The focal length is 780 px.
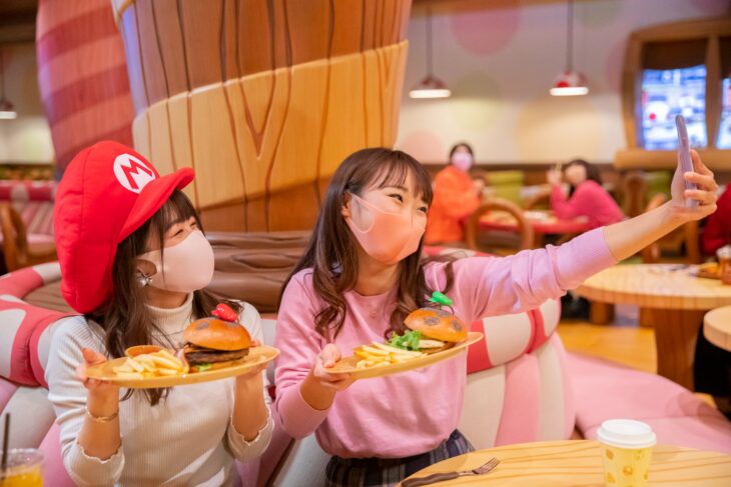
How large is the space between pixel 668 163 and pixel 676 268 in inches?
281

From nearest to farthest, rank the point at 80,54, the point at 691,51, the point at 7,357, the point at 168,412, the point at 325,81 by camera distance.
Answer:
1. the point at 168,412
2. the point at 7,357
3. the point at 325,81
4. the point at 80,54
5. the point at 691,51

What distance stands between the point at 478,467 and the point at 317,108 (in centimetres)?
126

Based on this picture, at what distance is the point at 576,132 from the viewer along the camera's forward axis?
11.8 meters

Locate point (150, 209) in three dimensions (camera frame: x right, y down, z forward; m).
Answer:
(-0.41, -0.06, 1.48)

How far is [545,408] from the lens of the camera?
2.38 metres

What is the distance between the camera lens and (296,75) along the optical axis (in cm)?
228

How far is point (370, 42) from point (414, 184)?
86 cm

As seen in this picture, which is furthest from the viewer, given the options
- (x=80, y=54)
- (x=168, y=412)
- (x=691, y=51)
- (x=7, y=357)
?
(x=691, y=51)

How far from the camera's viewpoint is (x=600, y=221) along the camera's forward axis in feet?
21.0

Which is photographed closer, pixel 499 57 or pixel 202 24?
pixel 202 24

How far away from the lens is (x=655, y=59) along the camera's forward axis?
1110 centimetres

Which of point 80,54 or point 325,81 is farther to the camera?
point 80,54

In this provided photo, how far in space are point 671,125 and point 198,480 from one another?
1104cm

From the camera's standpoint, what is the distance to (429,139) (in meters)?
13.1

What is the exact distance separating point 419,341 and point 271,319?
2.63 feet

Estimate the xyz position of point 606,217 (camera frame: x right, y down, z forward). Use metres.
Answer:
(1.98, -0.21, 6.39)

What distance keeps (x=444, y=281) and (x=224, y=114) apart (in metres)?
0.89

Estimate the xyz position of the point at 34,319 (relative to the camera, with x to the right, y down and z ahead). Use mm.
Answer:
(-841, 193, 1970)

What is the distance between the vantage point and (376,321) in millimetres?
1740

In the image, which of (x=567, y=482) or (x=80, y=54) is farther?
(x=80, y=54)

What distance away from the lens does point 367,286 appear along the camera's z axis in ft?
5.75

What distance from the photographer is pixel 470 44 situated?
1230cm
